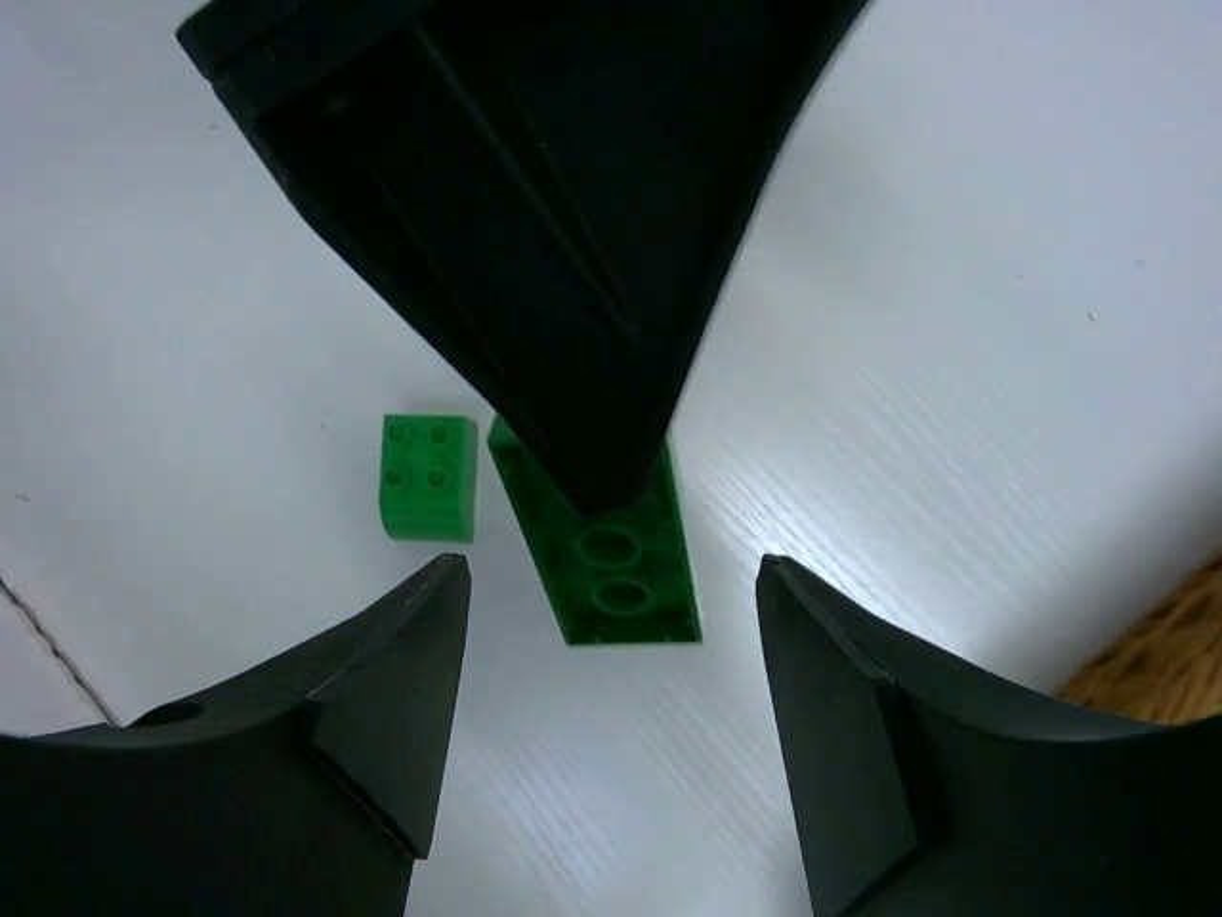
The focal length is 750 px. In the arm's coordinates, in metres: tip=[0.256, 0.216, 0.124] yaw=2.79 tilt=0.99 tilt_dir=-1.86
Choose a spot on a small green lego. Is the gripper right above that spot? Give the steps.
Small green lego: at (426, 495)
Going straight down, the gripper lands at: (612, 576)
Offset right in the image ≈ -0.081 m
Offset up in the image ≈ 0.028 m
Image right, in the arm's axes = (cos(yaw), sin(yaw)) = (cos(2.79), sin(2.79)) = (-0.939, 0.344)
Image up, in the arm's axes = (-sin(yaw), cos(yaw)) = (-0.344, -0.939)
Move = offset right × image right + offset up × image up = -0.081 × (-0.939, 0.344) + 0.028 × (-0.344, -0.939) = (0.066, -0.054) m
Target = tip + move = (0.256, 0.216) + (0.066, -0.054) = (0.322, 0.162) m
Length of the move = √(0.066² + (-0.054)²) = 0.085 m
Lined up (within 0.02 m)? 0.085 ≥ 0.02, so no
